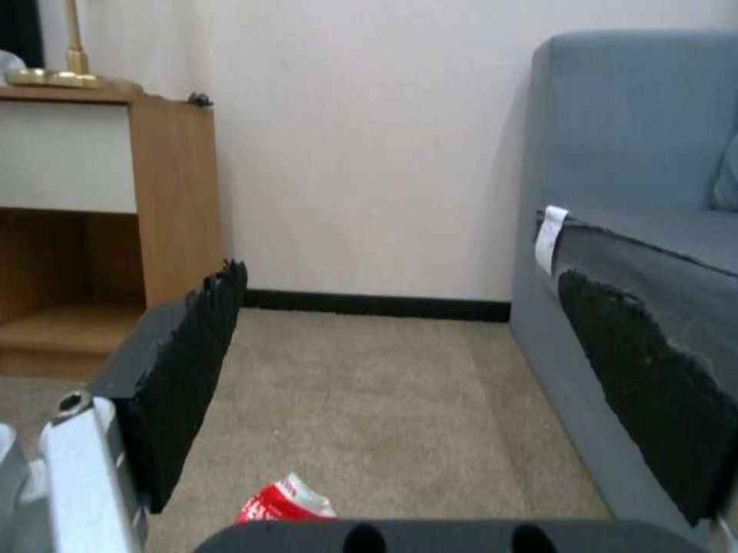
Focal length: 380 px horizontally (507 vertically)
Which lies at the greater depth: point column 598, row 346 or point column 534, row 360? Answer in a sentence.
Of point column 598, row 346 and point column 534, row 360, the one farther from the camera is point column 534, row 360.

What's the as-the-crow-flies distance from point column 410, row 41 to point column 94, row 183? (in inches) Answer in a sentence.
distance from point column 410, row 41 to point column 94, row 183 is roughly 29.9 inches

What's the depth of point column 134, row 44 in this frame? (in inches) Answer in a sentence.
In this image, the depth of point column 134, row 44 is roughly 39.8 inches.

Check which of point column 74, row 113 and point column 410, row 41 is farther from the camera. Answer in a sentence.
Between point column 74, row 113 and point column 410, row 41, the object deeper in the scene is point column 410, row 41.

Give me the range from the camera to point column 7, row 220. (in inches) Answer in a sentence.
The camera sees point column 7, row 220 at a depth of 31.5 inches.

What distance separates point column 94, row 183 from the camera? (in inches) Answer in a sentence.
From where the picture was taken, point column 94, row 183 is about 26.7 inches away.

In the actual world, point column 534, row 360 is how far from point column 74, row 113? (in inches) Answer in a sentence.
Between point column 534, row 360 and point column 74, row 113, the distance is 38.3 inches.

